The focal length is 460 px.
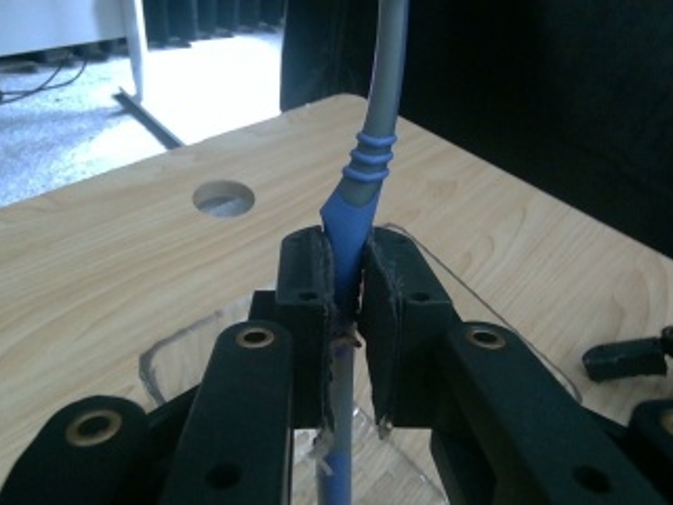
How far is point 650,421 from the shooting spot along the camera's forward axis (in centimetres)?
6.0

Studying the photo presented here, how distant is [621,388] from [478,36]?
1.17m

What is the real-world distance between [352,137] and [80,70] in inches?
66.94

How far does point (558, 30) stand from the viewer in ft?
3.64

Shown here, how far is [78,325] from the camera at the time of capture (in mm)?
255

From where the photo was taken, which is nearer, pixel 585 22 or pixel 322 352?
pixel 322 352

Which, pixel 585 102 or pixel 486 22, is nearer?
pixel 585 102

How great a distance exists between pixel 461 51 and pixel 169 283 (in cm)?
124.1

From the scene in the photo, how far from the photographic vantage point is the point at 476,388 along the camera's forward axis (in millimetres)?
63

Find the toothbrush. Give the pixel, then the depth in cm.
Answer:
(350, 221), 9.8 cm

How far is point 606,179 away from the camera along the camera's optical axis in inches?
46.05

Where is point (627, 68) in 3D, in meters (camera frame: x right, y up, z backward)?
(0.638, 0.405, -1.052)

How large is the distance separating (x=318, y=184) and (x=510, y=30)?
1033 millimetres

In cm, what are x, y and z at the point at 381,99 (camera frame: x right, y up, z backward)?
(0.9, 3.0, -9.2)

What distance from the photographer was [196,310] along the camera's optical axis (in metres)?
0.28

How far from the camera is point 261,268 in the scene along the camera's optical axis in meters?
0.31

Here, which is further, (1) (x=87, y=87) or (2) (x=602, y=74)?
(1) (x=87, y=87)

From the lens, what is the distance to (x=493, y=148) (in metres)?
1.34
